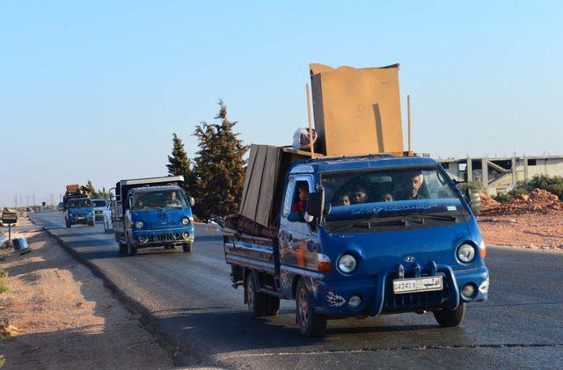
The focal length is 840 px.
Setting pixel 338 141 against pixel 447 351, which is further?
pixel 338 141

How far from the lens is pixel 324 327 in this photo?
29.8 ft

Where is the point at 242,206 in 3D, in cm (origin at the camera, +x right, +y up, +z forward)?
(-57, -32, 1223)

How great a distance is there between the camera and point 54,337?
11789 mm

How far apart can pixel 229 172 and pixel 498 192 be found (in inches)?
928

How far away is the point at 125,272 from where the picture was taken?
70.3 feet

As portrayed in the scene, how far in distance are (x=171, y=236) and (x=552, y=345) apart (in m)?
19.4

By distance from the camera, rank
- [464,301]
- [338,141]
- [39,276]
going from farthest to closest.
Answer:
[39,276], [338,141], [464,301]

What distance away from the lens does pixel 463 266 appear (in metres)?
8.61

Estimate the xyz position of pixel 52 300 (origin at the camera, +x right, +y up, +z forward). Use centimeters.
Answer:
(-465, -234, 1702)

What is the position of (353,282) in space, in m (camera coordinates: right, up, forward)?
(0.72, -0.98, 8.39)

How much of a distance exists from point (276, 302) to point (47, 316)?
15.8ft

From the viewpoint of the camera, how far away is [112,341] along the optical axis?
11086 mm

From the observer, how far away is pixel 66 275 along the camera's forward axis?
22969 mm

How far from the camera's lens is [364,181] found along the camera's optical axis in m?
9.16

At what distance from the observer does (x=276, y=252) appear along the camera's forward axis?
33.2ft

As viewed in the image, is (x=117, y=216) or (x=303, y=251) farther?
(x=117, y=216)

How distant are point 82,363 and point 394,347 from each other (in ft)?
12.0

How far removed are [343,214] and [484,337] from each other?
194 centimetres

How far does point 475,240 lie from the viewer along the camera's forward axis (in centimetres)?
865

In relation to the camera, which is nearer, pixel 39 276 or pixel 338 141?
pixel 338 141

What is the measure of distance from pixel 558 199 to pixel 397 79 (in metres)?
36.4

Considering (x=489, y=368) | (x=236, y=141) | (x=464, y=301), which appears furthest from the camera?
(x=236, y=141)
